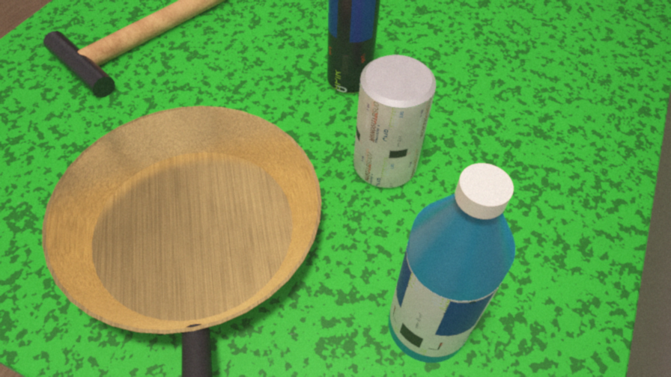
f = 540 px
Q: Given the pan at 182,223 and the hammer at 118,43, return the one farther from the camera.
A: The hammer
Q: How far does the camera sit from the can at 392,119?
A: 46.7 cm
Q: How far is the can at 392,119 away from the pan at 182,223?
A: 22.1 cm
